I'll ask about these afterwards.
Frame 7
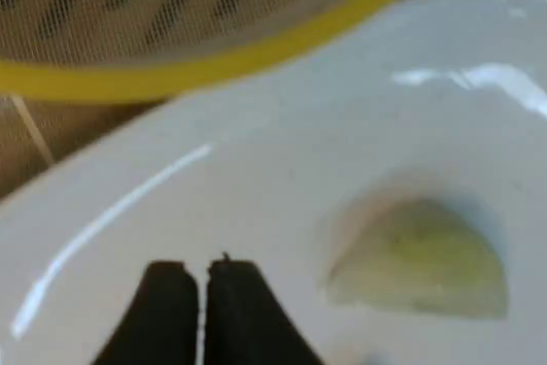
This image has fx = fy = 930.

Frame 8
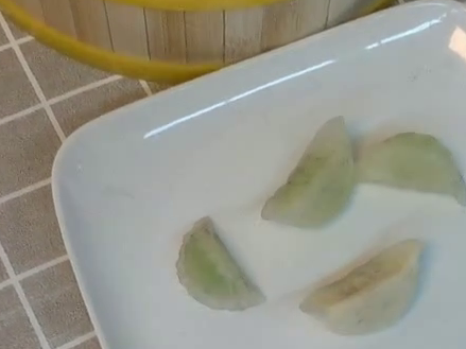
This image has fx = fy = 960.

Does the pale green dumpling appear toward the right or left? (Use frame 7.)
Right
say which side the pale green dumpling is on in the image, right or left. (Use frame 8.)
Right
